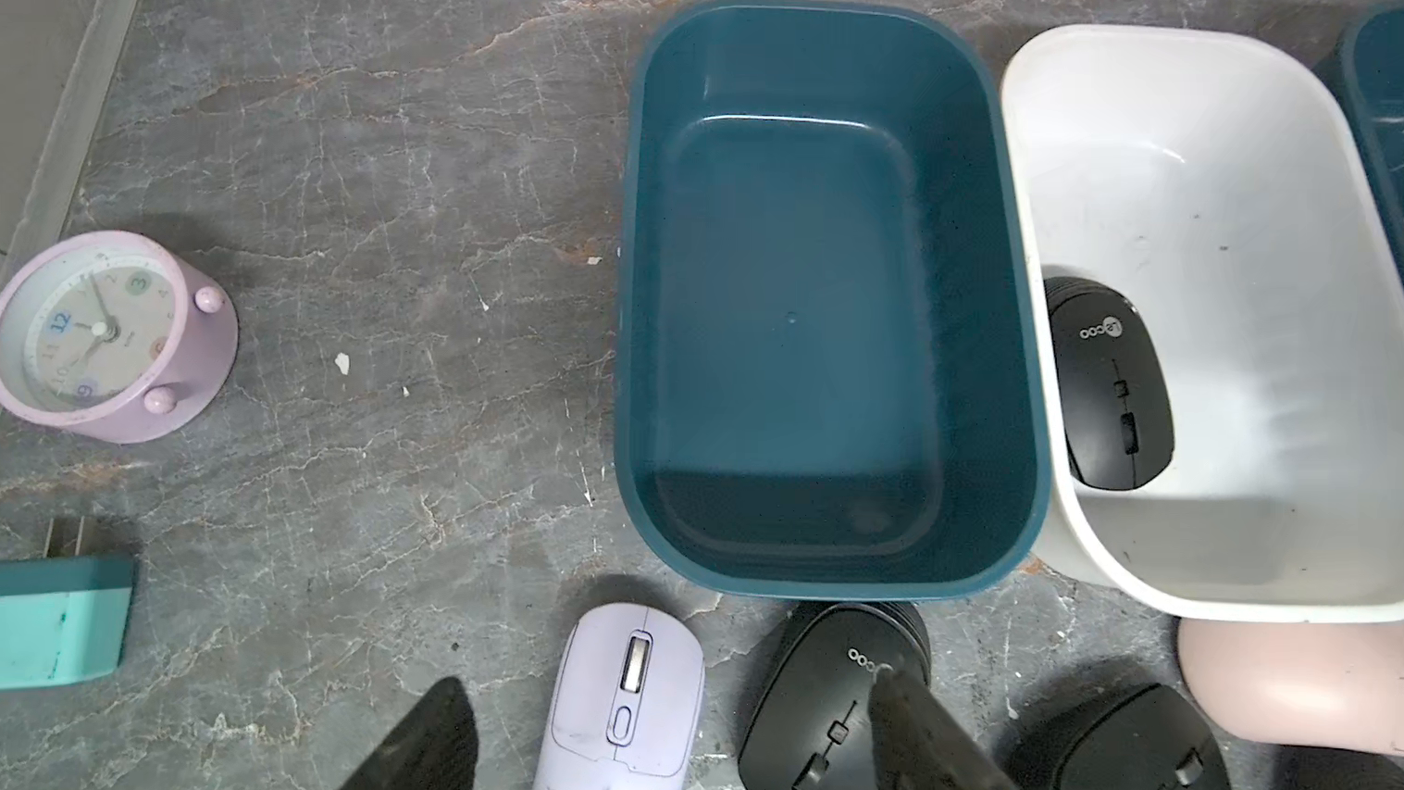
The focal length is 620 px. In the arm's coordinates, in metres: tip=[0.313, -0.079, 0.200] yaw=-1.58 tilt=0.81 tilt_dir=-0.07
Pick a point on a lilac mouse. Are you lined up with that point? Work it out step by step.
Lilac mouse: pixel (614, 760)
Spot straight below the gripper: (651, 647)
Error right in the image ~ -0.013 m
Error up in the image ~ -0.036 m
Image right, in the arm's axes = (cos(yaw), sin(yaw)) = (cos(-1.58), sin(-1.58)) = (-0.009, -1.000)
Image up, in the arm's axes = (-sin(yaw), cos(yaw)) = (1.000, -0.009)
Move = error right * image right + error up * image up = -0.013 * (-0.009, -1.000) + (-0.036) * (1.000, -0.009) = (-0.036, 0.013) m
Target = tip + move = (0.313, -0.079) + (-0.036, 0.013) = (0.277, -0.066) m
Distance to move = sqrt((-0.036)**2 + 0.013**2) = 0.038 m
Lined up (within 0.02 m)? 0.038 >= 0.02, so no
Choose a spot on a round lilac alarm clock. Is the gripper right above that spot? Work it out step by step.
Round lilac alarm clock: pixel (105, 339)
Spot straight below the gripper: (651, 647)
Error right in the image ~ -0.242 m
Error up in the image ~ 0.119 m
Image right, in the arm's axes = (cos(yaw), sin(yaw)) = (cos(-1.58), sin(-1.58)) = (-0.009, -1.000)
Image up, in the arm's axes = (-sin(yaw), cos(yaw)) = (1.000, -0.009)
Move = error right * image right + error up * image up = -0.242 * (-0.009, -1.000) + 0.119 * (1.000, -0.009) = (0.121, 0.241) m
Target = tip + move = (0.313, -0.079) + (0.121, 0.241) = (0.434, 0.162) m
Distance to move = sqrt(0.121**2 + 0.241**2) = 0.270 m
Lined up (within 0.02 m)? 0.270 >= 0.02, so no
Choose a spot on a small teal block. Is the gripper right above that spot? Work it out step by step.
Small teal block: pixel (54, 621)
Spot straight below the gripper: (651, 647)
Error right in the image ~ -0.232 m
Error up in the image ~ 0.009 m
Image right, in the arm's axes = (cos(yaw), sin(yaw)) = (cos(-1.58), sin(-1.58)) = (-0.009, -1.000)
Image up, in the arm's axes = (-sin(yaw), cos(yaw)) = (1.000, -0.009)
Move = error right * image right + error up * image up = -0.232 * (-0.009, -1.000) + 0.009 * (1.000, -0.009) = (0.011, 0.232) m
Target = tip + move = (0.313, -0.079) + (0.011, 0.232) = (0.324, 0.153) m
Distance to move = sqrt(0.011**2 + 0.232**2) = 0.232 m
Lined up (within 0.02 m)? 0.232 >= 0.02, so no
